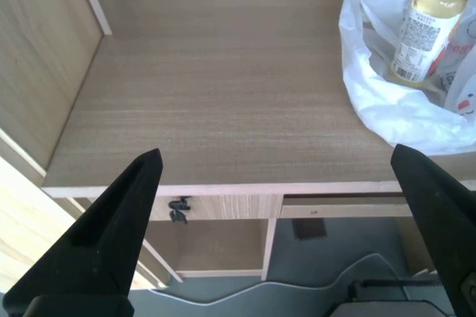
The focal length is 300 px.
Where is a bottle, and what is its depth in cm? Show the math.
Location: (426, 36)
Edge pixels: (402, 26), (444, 47)
Apparent size = sqrt((444 - 402)^2 + (47 - 26)^2) = 47 px
True size: about 6.3 cm
Depth = focal length * true size / apparent size = 300 * 6.3 / 47 = 40.2 cm
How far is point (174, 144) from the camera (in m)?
0.403
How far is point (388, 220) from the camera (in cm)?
108.3
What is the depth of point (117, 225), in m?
0.088
